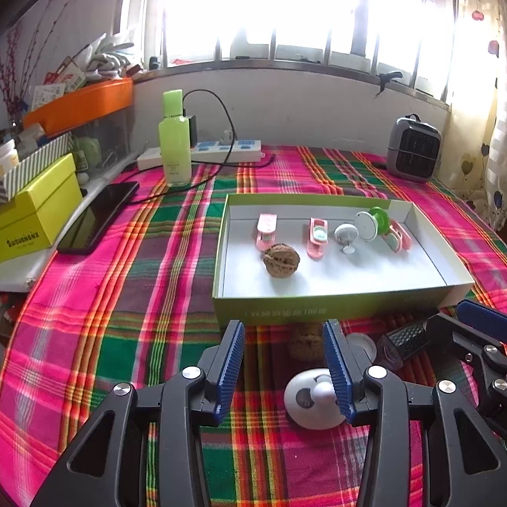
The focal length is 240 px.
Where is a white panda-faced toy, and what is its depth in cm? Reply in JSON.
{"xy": [310, 400], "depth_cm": 12.6}
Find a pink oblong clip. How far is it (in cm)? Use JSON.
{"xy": [266, 226], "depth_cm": 23.3}
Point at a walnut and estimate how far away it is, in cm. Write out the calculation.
Pixel: (282, 259)
Edge pixels: (275, 244), (288, 276)
Size in pixels = sqrt((288 - 275)**2 + (276 - 244)**2) = 35 px
Actual size ~ 3.0 cm
Distance from the camera = focal length * actual size / size in pixels = 240 * 3.0 / 35 = 20.6 cm
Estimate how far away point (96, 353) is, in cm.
14.4
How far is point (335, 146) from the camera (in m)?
0.614
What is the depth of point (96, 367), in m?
0.136
